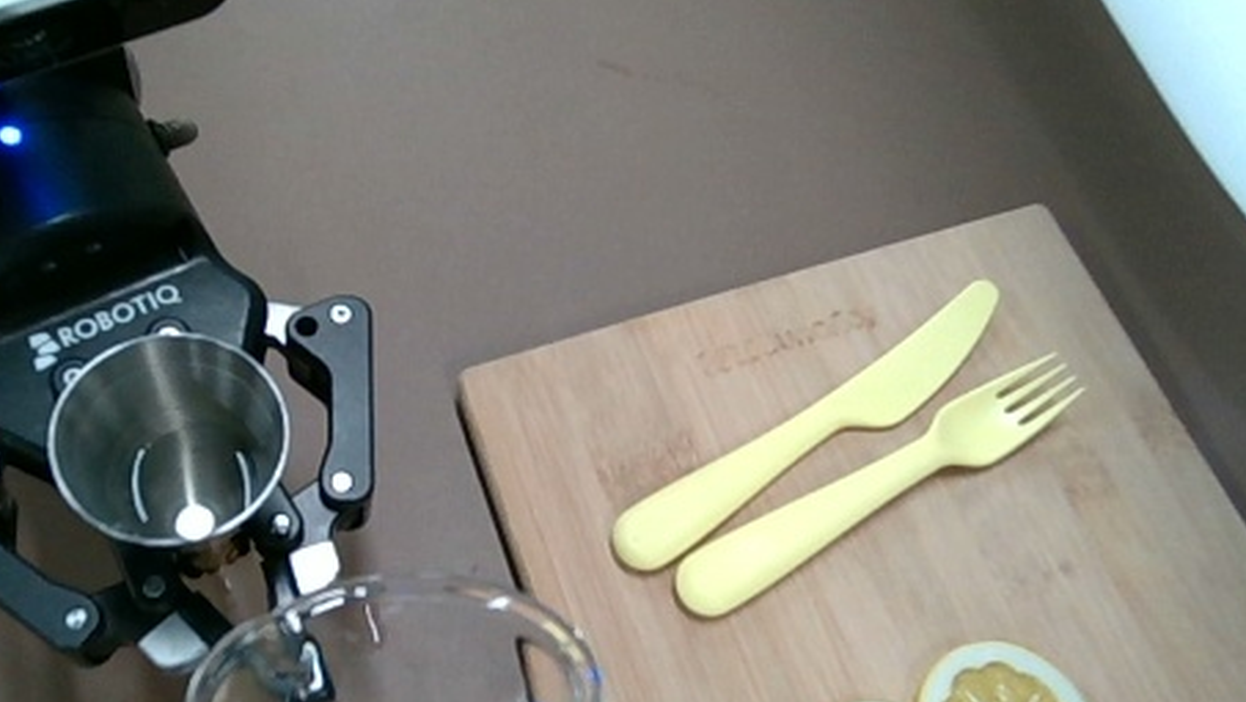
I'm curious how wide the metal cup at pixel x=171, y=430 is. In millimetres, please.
about 47mm
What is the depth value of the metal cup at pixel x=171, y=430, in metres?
about 0.233m
